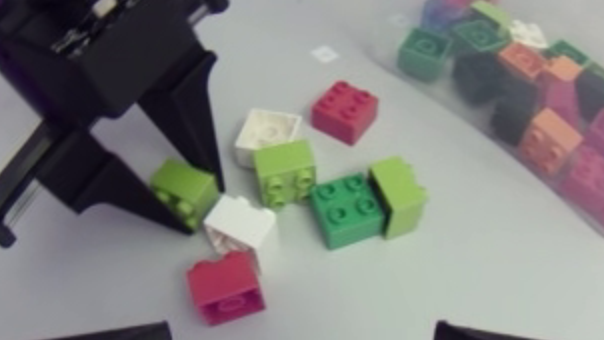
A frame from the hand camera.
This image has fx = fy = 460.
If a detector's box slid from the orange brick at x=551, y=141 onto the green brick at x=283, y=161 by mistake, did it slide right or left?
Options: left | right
left
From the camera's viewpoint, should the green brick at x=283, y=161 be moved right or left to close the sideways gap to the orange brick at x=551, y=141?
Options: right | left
right
